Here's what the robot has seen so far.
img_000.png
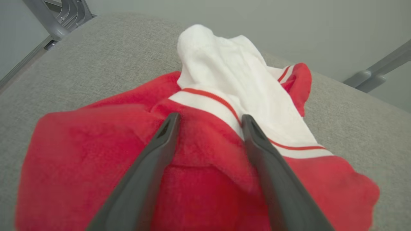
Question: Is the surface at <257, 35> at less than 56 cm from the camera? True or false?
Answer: true

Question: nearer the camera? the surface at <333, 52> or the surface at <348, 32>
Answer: surface at <348, 32>

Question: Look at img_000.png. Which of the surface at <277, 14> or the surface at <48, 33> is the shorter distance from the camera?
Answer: surface at <277, 14>

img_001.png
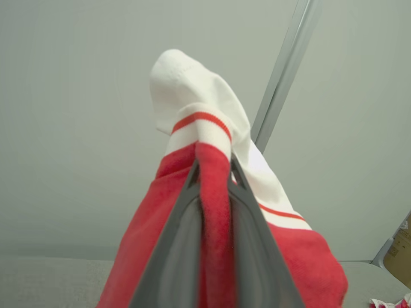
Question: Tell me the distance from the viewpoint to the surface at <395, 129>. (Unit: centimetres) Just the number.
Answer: 73.8

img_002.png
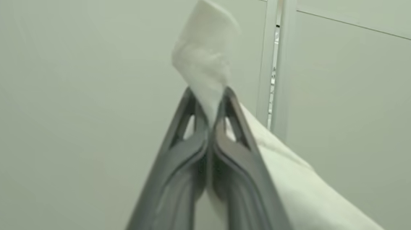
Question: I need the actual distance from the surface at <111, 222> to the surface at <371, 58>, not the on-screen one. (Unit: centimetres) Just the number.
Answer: 73.0

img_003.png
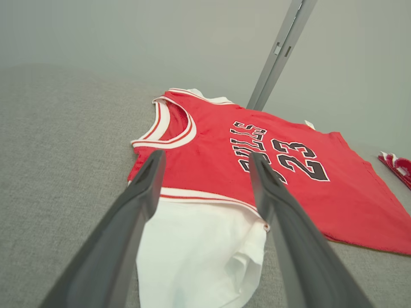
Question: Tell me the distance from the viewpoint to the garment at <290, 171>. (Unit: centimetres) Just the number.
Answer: 30.8

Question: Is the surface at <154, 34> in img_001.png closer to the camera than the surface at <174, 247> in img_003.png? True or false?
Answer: false

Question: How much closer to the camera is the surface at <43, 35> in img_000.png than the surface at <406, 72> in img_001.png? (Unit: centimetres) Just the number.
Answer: 20.1

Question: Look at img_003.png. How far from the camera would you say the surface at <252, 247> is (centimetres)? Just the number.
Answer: 17.5

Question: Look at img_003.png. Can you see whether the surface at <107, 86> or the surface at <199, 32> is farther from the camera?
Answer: surface at <199, 32>

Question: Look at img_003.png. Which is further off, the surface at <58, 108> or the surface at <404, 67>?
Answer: surface at <404, 67>

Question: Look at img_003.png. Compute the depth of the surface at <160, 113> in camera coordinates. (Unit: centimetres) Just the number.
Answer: 33.3

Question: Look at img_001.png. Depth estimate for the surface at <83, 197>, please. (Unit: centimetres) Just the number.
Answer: 55.4

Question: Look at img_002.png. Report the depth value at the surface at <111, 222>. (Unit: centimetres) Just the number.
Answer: 67.8

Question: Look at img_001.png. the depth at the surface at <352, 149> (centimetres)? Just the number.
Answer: 72.4

